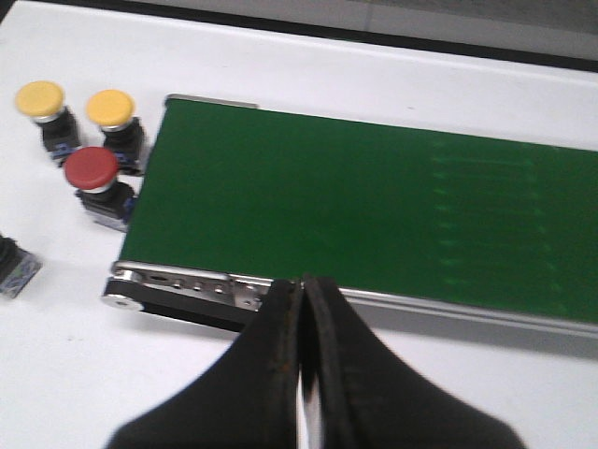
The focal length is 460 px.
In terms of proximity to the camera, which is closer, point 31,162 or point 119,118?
point 119,118

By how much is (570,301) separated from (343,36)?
0.37 meters

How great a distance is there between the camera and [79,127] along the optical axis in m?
0.45

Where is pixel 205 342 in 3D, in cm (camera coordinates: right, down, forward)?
(-7.3, 10.7, 35.4)

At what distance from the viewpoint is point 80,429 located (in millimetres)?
318

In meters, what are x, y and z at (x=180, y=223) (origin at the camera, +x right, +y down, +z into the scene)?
(-0.085, 0.014, 0.326)

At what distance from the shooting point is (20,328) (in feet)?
1.15

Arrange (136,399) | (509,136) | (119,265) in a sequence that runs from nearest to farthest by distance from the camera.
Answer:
(119,265)
(136,399)
(509,136)

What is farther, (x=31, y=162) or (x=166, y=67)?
(x=166, y=67)

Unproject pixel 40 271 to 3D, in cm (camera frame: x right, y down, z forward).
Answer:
(-20.8, 5.4, 37.1)

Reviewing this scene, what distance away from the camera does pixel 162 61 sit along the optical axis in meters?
0.50

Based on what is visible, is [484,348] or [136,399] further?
[484,348]

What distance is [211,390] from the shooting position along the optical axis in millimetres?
68

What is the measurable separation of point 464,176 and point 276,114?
16.0 cm

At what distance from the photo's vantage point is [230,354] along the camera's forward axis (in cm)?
8.0

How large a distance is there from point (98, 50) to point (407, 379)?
0.53 m

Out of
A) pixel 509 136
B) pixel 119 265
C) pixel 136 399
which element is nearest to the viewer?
pixel 119 265

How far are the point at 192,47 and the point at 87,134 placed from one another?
0.505 feet

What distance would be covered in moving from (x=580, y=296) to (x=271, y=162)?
0.786 feet

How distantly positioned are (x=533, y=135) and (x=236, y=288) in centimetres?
35.5

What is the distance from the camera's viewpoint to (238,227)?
0.33 meters

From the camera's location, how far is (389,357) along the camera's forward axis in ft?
0.26

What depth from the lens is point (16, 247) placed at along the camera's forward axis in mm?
347
